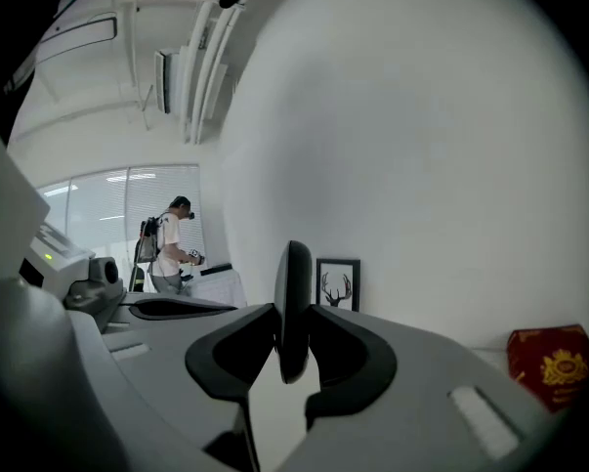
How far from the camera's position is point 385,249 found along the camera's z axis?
0.31m

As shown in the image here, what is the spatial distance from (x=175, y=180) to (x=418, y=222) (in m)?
2.65

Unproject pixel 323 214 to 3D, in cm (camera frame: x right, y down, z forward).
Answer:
(9.2, -6.7, 45.3)

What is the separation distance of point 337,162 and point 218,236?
1.99 meters

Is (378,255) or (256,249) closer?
(378,255)

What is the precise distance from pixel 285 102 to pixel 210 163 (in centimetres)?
203.6

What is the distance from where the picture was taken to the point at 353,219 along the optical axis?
1.224ft

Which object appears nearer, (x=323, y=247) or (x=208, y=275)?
(x=323, y=247)

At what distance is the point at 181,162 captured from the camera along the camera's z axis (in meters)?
1.79

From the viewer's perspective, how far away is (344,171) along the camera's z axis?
14.59 inches

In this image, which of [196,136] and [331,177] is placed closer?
[331,177]

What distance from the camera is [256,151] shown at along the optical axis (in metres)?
0.82

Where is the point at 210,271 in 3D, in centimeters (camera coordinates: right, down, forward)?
(-109.3, 46.3, 174.2)

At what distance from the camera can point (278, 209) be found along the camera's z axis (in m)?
0.67

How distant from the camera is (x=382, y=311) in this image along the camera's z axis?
32.3 cm

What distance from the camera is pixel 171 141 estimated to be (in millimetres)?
1688

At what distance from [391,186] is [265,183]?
627mm

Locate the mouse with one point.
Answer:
(292,280)
